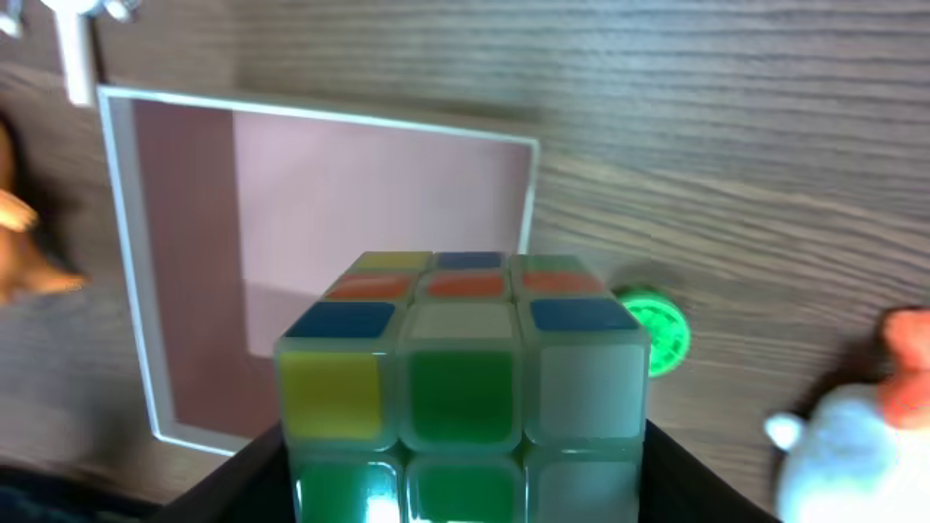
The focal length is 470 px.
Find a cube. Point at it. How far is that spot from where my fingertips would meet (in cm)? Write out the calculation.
Where the fingertips would meet: pixel (459, 432), depth: about 9.5 cm
Cube: pixel (459, 362), depth: about 6.9 cm
Ahead = object depth - fingertip depth = 6.9 - 9.5 = -2.6 cm
Right of the fingertips: about 0.0 cm
Down from the fingertips: about -2.0 cm
Straight-line distance = sqrt(ahead^2 + right^2 + down^2) = sqrt((-2.6)^2 + 0.0^2 + (-2.0)^2) = 3.3 cm
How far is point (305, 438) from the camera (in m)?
0.073
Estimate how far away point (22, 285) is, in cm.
33.1
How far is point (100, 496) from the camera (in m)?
0.434
